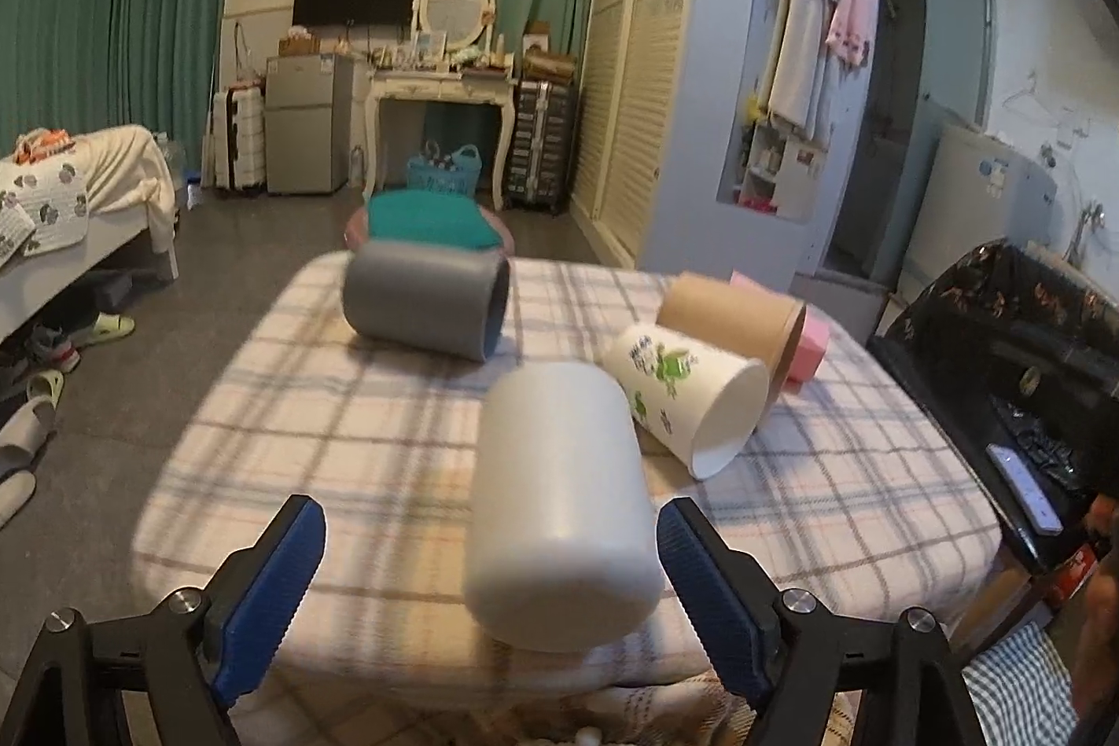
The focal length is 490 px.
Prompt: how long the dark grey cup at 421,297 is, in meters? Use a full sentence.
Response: Lengthwise, the dark grey cup at 421,297 comes in at around 0.114 metres.

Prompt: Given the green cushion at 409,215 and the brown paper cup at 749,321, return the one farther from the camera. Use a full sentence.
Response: Comparing the brown paper cup at 749,321 and the green cushion at 409,215, the more distant object is the green cushion.

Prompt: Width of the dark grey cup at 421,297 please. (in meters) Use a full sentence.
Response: The breadth of the dark grey cup at 421,297 is about 0.066 metres.

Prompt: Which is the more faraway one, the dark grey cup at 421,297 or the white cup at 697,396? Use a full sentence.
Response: Of the dark grey cup at 421,297 and the white cup at 697,396, the more remote from the camera is the dark grey cup.

